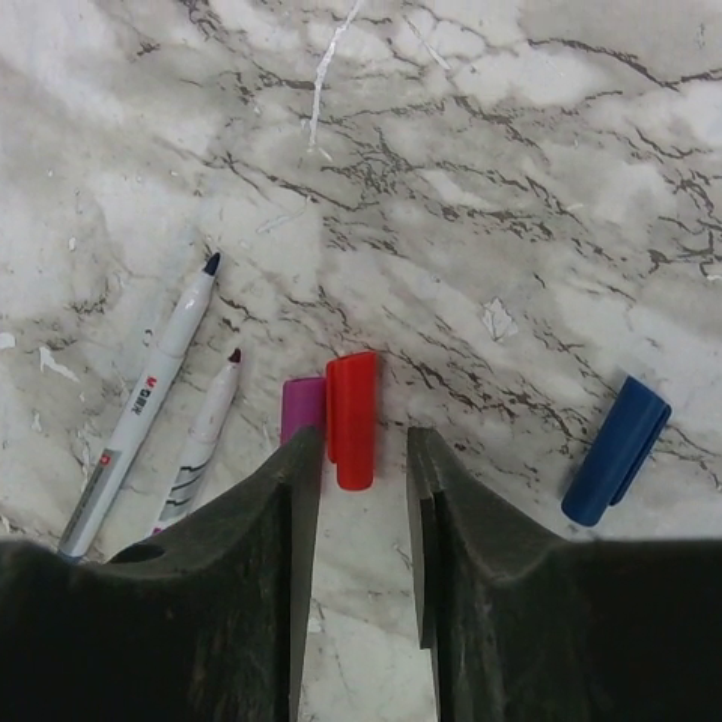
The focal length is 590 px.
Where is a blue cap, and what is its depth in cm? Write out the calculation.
Position in the image: (634, 424)
Edge pixels: (580, 522), (651, 391)
Size in the image = √((651 - 580)² + (522 - 391)²) = 149 px
True size ≈ 4.0 cm
Distance from the camera = focal length · true size / size in the image = 590 · 4.0 / 149 = 15.8 cm
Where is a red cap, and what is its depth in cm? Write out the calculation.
Position in the image: (352, 375)
Edge pixels: (351, 355), (351, 489)
Size in the image = 489 - 355 = 134 px
True size ≈ 4.0 cm
Distance from the camera = focal length · true size / size in the image = 590 · 4.0 / 134 = 17.6 cm
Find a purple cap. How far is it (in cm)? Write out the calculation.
Position in the image: (303, 394)
Edge pixels: (282, 410), (325, 410)
Size in the image = 325 - 282 = 43 px
True size ≈ 1.3 cm
Distance from the camera = focal length · true size / size in the image = 590 · 1.3 / 43 = 17.8 cm
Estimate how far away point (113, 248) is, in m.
0.19
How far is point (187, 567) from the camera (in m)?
0.06
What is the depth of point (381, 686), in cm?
20.0
